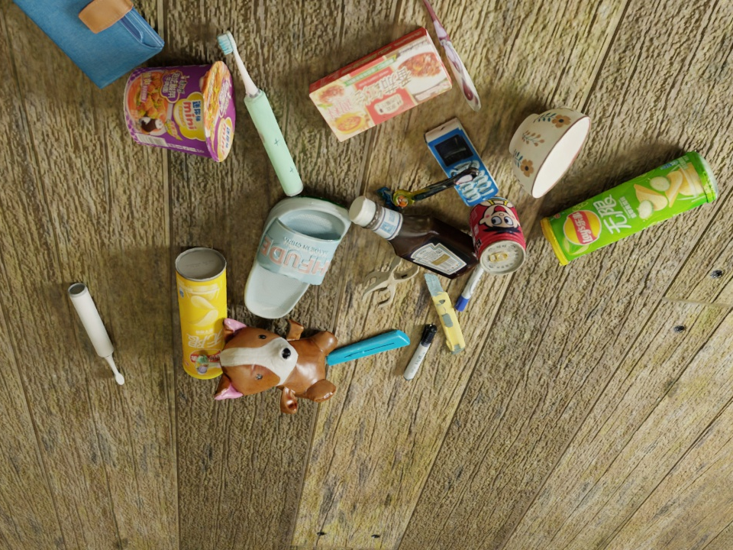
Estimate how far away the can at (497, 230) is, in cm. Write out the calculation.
Endpoints: (490, 198), (507, 273)
True size ≈ 10.3 cm
Size in the image = √((507 − 490)² + (273 − 198)²) = 77 px
Focal length ≈ 700 px
Distance = focal length × true size / size in the image = 700 × 10.3 / 77 = 93.6 cm
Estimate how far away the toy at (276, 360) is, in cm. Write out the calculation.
Endpoints: (216, 390), (335, 390)
True size ≈ 18.1 cm
Size in the image = 335 − 216 = 119 px
Distance = focal length × true size / size in the image = 700 × 18.1 / 119 = 106.5 cm
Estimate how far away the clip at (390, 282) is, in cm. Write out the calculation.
Endpoints: (402, 258), (363, 298)
True size ≈ 8.2 cm
Size in the image = √((402 − 363)² + (298 − 258)²) = 56 px
Distance = focal length × true size / size in the image = 700 × 8.2 / 56 = 102.5 cm
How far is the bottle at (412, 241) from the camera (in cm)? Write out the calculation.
Endpoints: (349, 207), (475, 264)
True size ≈ 18.8 cm
Size in the image = √((475 − 349)² + (264 − 207)²) = 138 px
Distance = focal length × true size / size in the image = 700 × 18.8 / 138 = 95.4 cm
